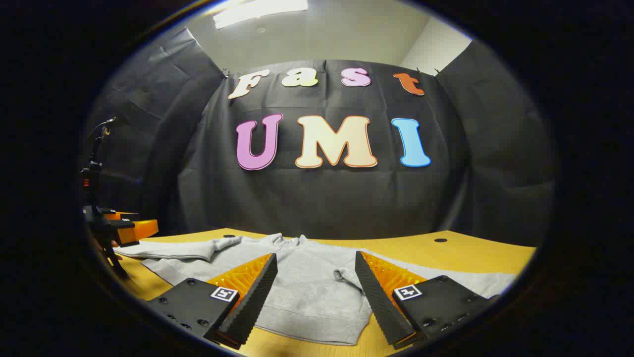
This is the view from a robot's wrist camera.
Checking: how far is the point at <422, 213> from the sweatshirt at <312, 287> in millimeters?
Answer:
~642 mm
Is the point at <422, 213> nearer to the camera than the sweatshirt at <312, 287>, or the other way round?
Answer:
The sweatshirt at <312, 287>
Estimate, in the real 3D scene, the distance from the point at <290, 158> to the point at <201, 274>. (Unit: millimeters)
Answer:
~632 mm
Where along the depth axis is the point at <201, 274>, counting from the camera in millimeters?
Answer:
~209 mm
